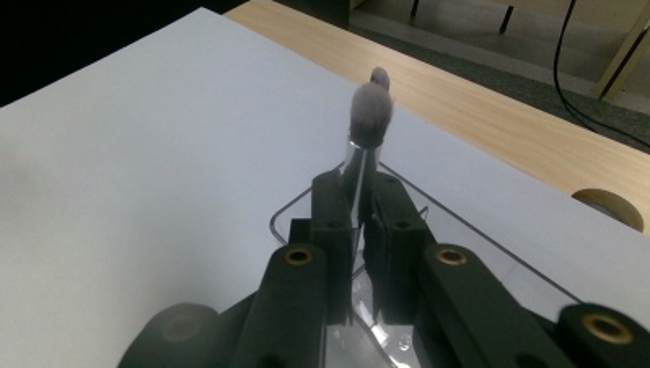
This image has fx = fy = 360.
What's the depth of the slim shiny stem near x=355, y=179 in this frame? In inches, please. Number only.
3.6

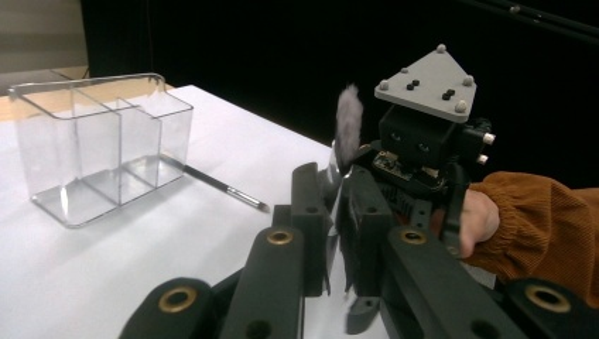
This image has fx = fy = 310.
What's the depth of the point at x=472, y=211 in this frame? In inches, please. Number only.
8.7

